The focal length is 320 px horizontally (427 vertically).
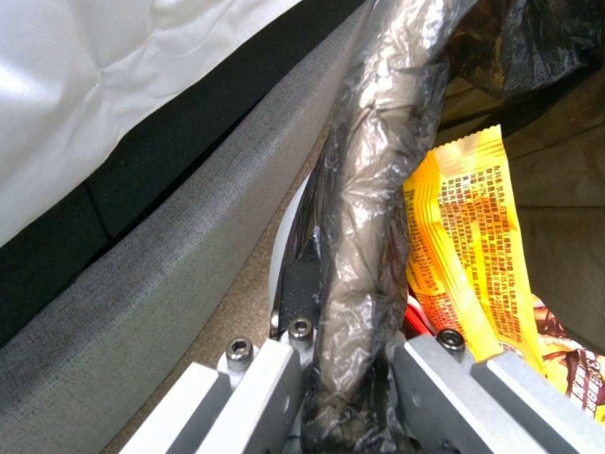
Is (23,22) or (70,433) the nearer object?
(23,22)

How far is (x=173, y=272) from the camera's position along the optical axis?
12.52 inches

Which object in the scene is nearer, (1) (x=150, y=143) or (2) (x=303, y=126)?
(1) (x=150, y=143)

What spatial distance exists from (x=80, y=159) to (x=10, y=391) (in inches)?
6.39

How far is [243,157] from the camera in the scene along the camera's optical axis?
1.279ft

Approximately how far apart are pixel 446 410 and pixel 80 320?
11.68 inches

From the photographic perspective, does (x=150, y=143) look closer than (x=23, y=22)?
No

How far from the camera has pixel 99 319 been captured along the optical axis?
275 millimetres

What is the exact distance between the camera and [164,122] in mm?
288

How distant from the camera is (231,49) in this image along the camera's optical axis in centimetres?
26.2

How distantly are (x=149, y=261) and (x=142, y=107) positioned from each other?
0.424 feet

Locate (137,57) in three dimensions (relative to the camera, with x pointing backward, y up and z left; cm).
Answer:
(-19.7, 7.9, 10.3)

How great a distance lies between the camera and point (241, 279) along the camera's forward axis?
51.1cm

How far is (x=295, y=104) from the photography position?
1.507 ft

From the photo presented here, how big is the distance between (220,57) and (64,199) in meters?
0.14

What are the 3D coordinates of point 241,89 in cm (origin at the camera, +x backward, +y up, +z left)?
(-37.4, 12.0, 7.1)

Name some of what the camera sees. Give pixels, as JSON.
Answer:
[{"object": "yellow wrapper", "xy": [467, 251]}]

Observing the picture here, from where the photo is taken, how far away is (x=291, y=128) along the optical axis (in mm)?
451
